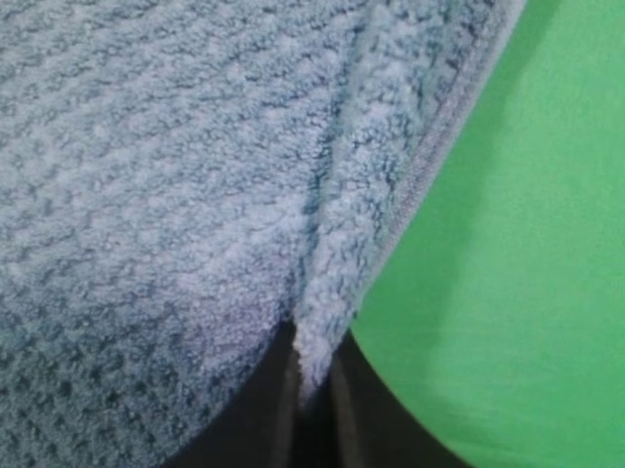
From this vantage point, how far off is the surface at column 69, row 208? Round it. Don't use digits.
fourteen centimetres
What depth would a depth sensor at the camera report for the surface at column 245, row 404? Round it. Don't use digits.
ten centimetres
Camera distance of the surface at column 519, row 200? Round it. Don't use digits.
thirteen centimetres
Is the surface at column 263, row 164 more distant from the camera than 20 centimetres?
no
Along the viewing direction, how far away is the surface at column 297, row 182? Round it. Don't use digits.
fourteen centimetres
